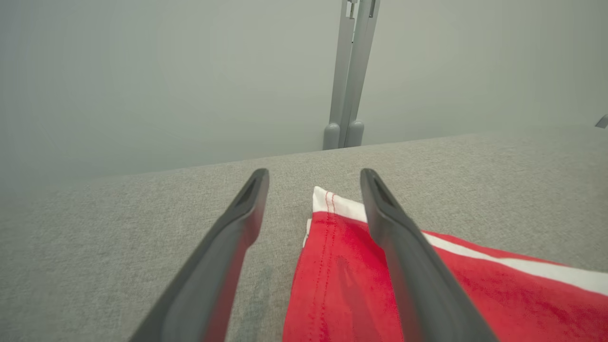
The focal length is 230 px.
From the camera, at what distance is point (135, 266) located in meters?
0.15

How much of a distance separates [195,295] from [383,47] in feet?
1.78

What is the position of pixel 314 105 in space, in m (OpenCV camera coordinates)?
(0.025, -0.133, 0.525)

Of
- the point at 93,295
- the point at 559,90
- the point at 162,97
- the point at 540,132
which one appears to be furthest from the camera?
the point at 559,90

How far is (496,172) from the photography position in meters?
0.24

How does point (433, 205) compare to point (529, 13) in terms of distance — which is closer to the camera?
point (433, 205)

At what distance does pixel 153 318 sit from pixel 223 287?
0.058ft

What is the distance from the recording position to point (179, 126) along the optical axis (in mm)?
478

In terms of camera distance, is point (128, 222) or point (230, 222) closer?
point (230, 222)

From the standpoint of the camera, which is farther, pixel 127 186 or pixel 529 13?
pixel 529 13

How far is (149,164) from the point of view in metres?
0.51

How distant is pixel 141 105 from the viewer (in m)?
0.43

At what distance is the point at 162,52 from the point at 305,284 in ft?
1.45

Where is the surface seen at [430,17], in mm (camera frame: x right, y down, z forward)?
(261, -301, 461)

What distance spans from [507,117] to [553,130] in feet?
1.40

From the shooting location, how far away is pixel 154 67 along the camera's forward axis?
1.318 ft

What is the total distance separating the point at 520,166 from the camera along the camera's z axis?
256 millimetres

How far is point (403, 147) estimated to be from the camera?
28.7 centimetres

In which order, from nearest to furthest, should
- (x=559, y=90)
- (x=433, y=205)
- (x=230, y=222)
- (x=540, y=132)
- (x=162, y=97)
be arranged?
(x=230, y=222) → (x=433, y=205) → (x=540, y=132) → (x=162, y=97) → (x=559, y=90)

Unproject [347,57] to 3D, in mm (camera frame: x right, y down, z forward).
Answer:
(92, -222, 476)

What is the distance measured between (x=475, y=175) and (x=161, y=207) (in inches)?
12.09

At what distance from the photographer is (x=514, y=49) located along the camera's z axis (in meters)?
0.55

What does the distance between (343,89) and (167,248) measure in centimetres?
46.1
